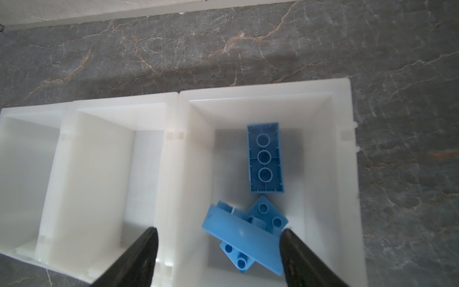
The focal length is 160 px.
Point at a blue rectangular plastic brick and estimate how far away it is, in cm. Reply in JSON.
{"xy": [265, 169], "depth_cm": 15.9}
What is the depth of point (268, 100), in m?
0.116
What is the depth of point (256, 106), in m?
0.127
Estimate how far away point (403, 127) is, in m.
0.154
